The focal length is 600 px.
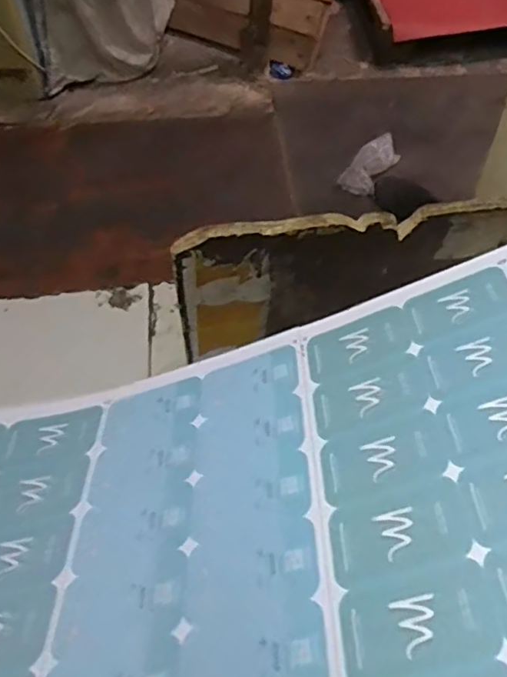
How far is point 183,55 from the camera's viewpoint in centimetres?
158.4

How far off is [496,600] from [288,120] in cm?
125.9

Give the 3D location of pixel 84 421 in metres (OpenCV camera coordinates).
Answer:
(-0.155, 0.073, 0.617)

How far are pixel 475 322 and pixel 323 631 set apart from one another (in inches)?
9.81

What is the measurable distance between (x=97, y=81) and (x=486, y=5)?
1.181m

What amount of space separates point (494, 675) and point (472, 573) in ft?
0.172

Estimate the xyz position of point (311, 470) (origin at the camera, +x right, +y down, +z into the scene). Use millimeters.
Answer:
(47, 97, 484)

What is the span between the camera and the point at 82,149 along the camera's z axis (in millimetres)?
1389

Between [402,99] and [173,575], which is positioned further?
[402,99]

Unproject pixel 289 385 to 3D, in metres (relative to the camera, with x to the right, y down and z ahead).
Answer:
(0.034, 0.038, 0.548)

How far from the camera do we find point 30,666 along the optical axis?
472 mm

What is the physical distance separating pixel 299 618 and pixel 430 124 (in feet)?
4.228

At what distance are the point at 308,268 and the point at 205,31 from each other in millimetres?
1333

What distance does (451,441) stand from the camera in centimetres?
44.3

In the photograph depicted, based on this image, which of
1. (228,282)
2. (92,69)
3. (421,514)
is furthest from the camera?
(92,69)

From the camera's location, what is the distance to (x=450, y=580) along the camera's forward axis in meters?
0.393

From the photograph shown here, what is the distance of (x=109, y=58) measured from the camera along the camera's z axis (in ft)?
4.749

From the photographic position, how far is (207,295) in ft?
2.382

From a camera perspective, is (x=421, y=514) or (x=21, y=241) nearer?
(x=421, y=514)

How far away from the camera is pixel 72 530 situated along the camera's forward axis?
53.5 centimetres

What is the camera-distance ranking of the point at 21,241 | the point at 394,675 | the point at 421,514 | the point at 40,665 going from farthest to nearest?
the point at 21,241 > the point at 40,665 > the point at 421,514 > the point at 394,675

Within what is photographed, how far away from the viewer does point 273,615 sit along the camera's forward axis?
16.78 inches
